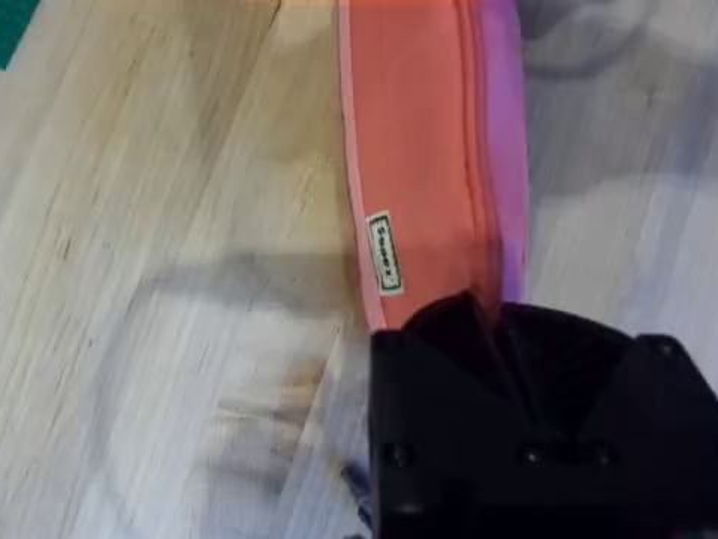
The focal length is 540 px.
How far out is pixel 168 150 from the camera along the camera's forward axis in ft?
0.945

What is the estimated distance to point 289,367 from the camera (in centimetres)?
28.0

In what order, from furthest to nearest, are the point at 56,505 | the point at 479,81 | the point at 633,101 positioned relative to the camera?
the point at 633,101
the point at 56,505
the point at 479,81

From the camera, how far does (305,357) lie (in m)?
0.281

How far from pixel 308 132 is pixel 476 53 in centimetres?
11.3

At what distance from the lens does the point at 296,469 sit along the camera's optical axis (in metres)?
0.275

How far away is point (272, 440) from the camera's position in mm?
276

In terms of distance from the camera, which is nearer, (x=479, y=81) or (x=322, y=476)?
(x=479, y=81)

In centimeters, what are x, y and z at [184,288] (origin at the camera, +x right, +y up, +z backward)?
(-9.0, -1.0, -28.1)

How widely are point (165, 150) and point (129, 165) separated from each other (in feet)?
0.066

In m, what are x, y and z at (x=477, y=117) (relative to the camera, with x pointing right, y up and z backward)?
(0.044, 0.056, -0.203)

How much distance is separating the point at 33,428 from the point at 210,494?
9.4 cm

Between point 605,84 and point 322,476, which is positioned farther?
point 605,84

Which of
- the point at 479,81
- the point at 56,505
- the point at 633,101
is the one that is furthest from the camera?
the point at 633,101

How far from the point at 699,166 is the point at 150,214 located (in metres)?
0.299

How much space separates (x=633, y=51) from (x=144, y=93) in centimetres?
27.0

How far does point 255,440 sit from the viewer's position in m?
0.275

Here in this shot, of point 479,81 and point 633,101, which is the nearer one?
point 479,81

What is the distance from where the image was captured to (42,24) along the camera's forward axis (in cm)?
29.2

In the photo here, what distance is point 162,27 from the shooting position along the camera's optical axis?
0.295 metres

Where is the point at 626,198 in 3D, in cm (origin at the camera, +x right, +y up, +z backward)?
(14.6, 3.9, -29.8)

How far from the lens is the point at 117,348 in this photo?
10.89 inches

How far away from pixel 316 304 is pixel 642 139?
0.201 meters
